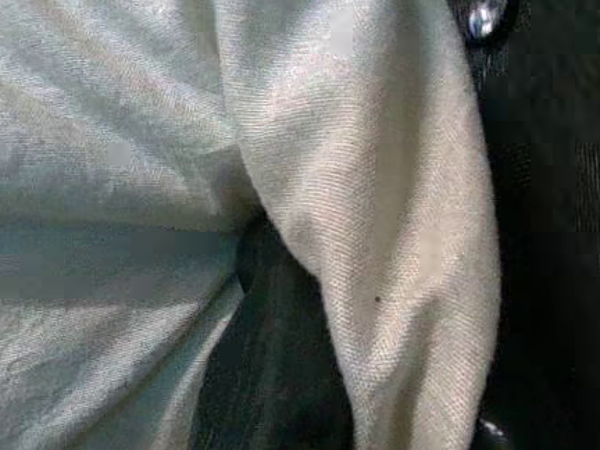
depth to the spot at pixel (185,231)	8.2 cm.
depth to the spot at pixel (99,25)	7.9 cm.
depth to the spot at pixel (135,197)	7.6 cm.
depth to the spot at pixel (570,125)	7.6 cm.
